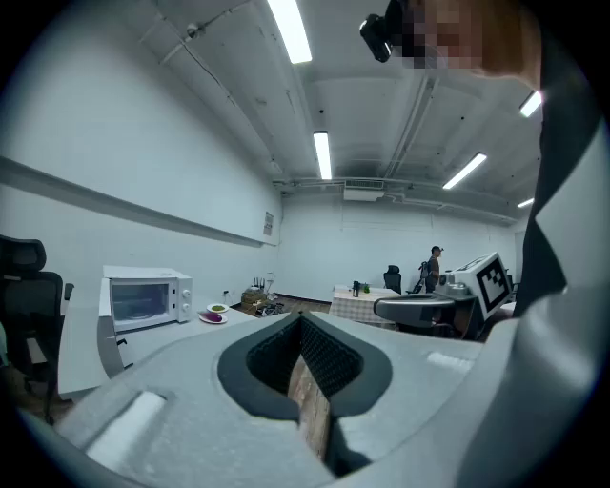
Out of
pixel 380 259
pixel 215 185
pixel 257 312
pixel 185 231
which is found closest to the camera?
pixel 185 231

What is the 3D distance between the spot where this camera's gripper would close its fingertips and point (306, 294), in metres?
3.887

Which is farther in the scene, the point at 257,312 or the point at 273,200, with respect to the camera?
the point at 273,200

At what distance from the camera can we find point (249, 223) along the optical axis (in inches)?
108.43

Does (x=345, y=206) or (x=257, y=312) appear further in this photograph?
(x=345, y=206)

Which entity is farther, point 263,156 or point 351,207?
point 351,207

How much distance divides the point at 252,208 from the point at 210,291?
1725 mm

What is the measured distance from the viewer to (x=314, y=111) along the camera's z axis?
5.843ft

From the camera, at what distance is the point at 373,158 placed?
2.633 metres

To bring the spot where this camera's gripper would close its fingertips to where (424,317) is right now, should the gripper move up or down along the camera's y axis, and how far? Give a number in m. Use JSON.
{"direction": "down", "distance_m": 0.036}

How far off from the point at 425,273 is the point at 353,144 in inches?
132.34

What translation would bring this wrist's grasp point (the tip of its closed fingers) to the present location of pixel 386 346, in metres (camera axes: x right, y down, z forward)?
(0.029, -0.007, -0.060)

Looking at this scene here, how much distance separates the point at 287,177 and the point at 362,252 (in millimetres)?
2637

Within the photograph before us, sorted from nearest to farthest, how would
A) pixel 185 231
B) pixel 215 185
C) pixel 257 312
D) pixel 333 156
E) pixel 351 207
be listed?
pixel 185 231, pixel 215 185, pixel 257 312, pixel 333 156, pixel 351 207

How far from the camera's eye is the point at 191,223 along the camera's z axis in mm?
1654

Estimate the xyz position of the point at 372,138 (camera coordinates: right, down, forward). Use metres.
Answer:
(1.283, -1.878, 2.136)

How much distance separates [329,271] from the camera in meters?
3.694

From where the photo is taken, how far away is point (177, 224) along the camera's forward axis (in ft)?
4.815

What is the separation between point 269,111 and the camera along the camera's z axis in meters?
1.756

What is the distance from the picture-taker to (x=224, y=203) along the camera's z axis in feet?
6.769

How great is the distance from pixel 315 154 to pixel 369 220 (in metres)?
2.176

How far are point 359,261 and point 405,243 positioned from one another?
4.414 ft

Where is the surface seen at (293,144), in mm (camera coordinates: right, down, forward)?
(-161, -1864, 2445)

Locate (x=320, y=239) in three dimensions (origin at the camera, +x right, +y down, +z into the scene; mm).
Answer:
(516, -58, 3850)

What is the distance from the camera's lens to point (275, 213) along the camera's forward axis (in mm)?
3851

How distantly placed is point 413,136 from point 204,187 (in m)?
3.354

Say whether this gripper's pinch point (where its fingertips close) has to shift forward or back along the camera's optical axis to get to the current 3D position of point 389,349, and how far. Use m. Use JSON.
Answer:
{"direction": "back", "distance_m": 0.062}
